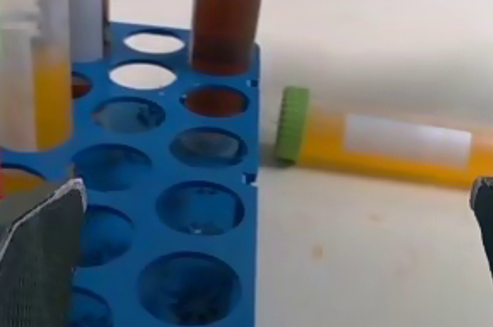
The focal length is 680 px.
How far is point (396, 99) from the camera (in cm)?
37.4
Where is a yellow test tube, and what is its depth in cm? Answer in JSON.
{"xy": [446, 154], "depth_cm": 30.0}
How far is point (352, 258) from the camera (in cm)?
26.1
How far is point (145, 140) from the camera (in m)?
0.239
